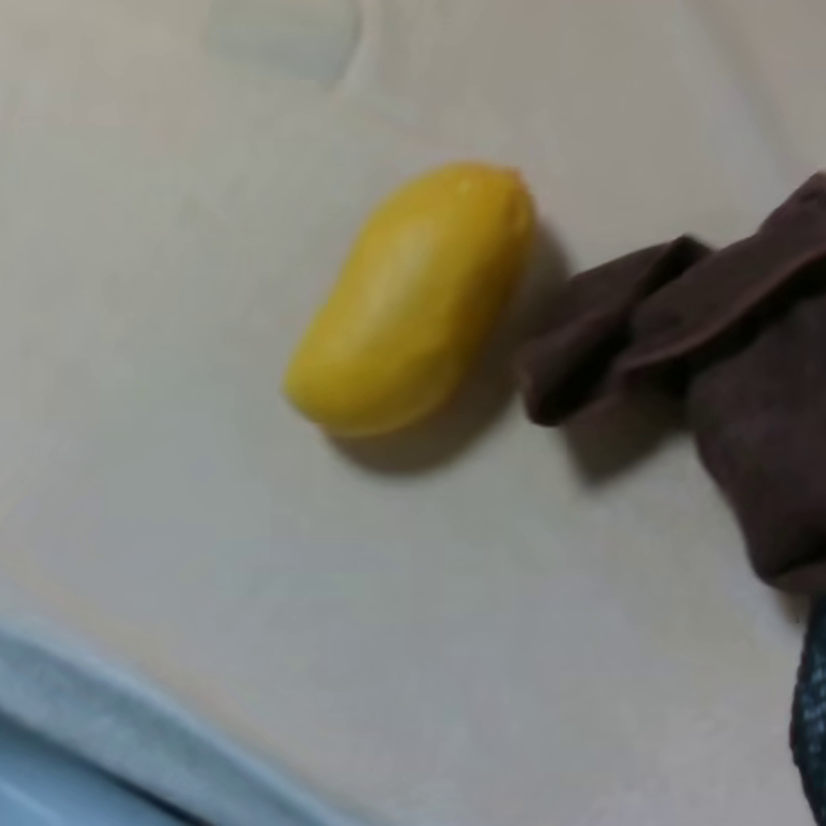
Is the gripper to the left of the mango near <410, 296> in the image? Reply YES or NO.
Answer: YES
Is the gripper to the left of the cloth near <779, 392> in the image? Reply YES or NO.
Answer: YES
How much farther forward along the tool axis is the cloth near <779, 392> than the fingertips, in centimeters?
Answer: 22.8
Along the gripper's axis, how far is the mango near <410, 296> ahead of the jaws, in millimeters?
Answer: 276
